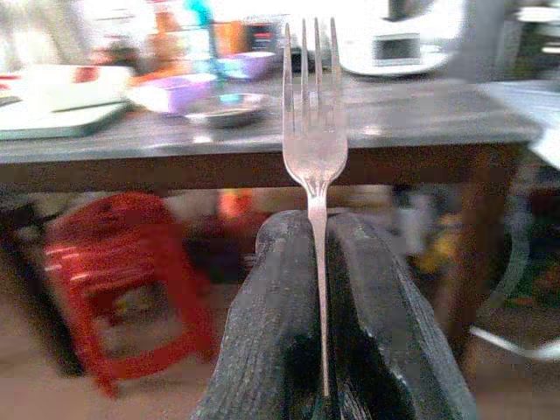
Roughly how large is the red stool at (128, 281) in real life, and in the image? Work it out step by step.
Actual size ≈ 49.0 cm
Opposite edges: (97, 201), (162, 369)
Size in pixels = √((162 - 97)² + (369 - 201)²) = 180 px
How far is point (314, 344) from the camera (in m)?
0.060
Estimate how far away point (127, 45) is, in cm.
111.6
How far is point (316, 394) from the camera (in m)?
0.064
